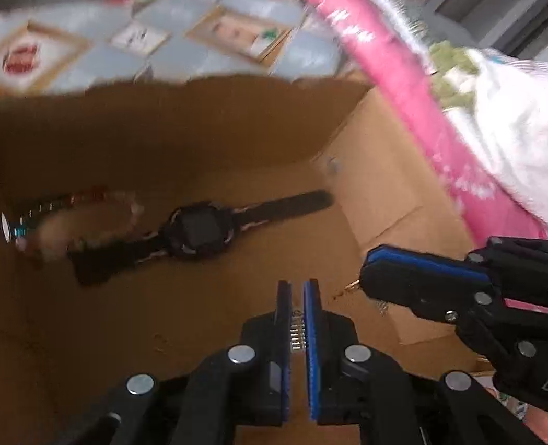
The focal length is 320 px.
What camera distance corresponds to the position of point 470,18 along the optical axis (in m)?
2.183

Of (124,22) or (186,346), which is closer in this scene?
(186,346)

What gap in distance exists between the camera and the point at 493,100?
17.25 inches

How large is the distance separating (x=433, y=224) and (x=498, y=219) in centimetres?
26.1

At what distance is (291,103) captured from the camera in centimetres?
23.0

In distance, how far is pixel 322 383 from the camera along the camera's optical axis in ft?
0.237

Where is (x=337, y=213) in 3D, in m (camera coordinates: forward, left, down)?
(0.311, -0.063, -0.008)

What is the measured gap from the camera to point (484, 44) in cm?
241.9

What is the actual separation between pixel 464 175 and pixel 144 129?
1.377ft

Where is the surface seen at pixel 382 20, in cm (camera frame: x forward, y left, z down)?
(54.1, -22.0, -42.0)

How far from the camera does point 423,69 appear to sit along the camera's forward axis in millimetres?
507

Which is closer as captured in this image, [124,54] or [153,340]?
[153,340]

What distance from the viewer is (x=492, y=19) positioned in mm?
2153

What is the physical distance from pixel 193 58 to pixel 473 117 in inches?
17.81

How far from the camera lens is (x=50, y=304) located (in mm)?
177

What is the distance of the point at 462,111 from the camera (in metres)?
0.448

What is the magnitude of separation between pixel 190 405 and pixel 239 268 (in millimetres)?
185

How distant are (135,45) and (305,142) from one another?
9.55 inches

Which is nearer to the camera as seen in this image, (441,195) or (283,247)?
(441,195)

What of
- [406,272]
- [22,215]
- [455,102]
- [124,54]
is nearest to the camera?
[406,272]

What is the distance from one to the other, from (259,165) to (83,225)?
0.539 ft

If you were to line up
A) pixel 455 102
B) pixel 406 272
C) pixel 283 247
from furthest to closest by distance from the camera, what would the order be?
pixel 455 102 → pixel 283 247 → pixel 406 272

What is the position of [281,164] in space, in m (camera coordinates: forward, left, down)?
(0.309, -0.007, -0.057)
